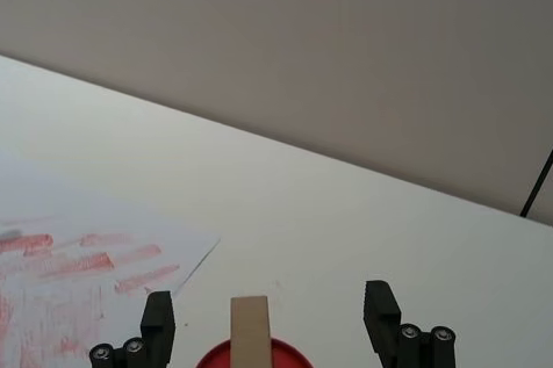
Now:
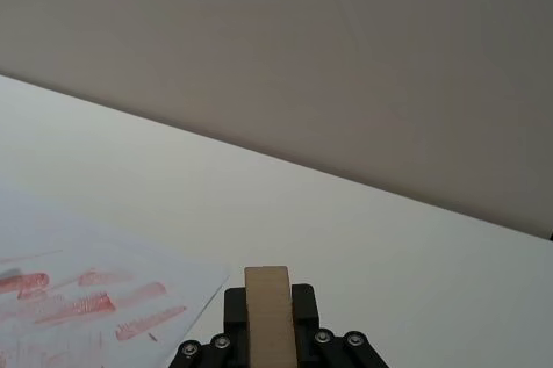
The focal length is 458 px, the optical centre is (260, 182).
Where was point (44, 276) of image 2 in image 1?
[48, 237]
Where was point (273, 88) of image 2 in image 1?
[266, 71]
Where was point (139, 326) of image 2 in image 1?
[136, 281]
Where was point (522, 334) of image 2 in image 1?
[490, 297]
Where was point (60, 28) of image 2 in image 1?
[63, 10]
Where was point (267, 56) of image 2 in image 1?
[261, 39]
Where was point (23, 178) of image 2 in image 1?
[27, 150]
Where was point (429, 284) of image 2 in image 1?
[406, 252]
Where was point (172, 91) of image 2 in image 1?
[170, 72]
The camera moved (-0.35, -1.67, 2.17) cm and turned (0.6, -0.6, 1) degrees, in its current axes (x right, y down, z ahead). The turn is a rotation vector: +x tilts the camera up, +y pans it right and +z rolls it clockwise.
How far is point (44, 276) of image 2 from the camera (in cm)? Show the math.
In image 1: (48, 237)
Lens distortion: small
With the camera's turn undone = (48, 237) rotated by (-0.6, 0.6, -1) degrees = (55, 245)
Disparity in y = 245 − 276 = -31 px
Pixels from centre = 245 − 182 = 63 px
Depth = (focal length × move down − pixels from centre × move ahead) ÷ disparity = (458 × (-1.67) − 63 × 2.17) ÷ (-31) = (-764.86 − 136.71) ÷ (-31) = -901.57 ÷ (-31) = 29.1 cm
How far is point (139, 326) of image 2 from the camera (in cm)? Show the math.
In image 1: (136, 281)
Lens distortion: small
With the camera's turn undone = (136, 281) rotated by (-0.6, 0.6, -1) degrees = (143, 288)
Disparity in y = 288 − 326 = -38 px
Pixels from centre = 288 − 182 = 106 px
Depth = (focal length × move down − pixels from centre × move ahead) ÷ disparity = (458 × (-1.67) − 106 × 2.17) ÷ (-38) = (-764.86 − 230.02) ÷ (-38) = -994.88 ÷ (-38) = 26.2 cm
